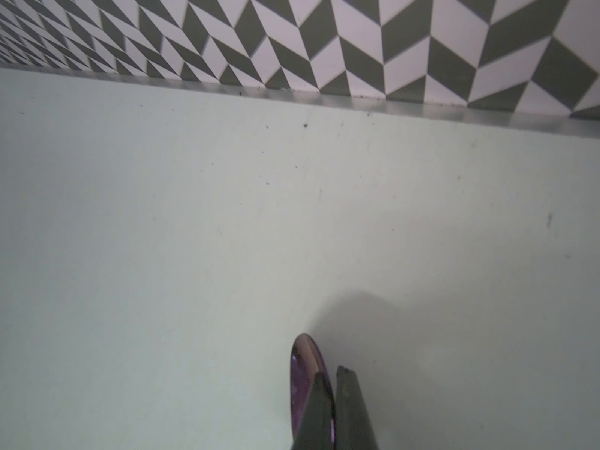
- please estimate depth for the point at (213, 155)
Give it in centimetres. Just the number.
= 19
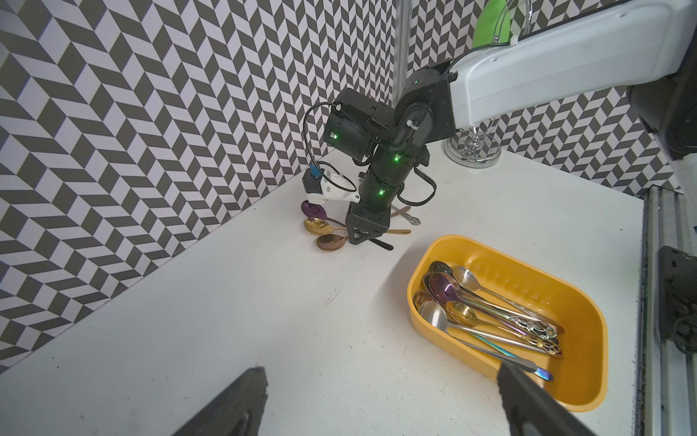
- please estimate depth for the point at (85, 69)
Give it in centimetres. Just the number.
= 30
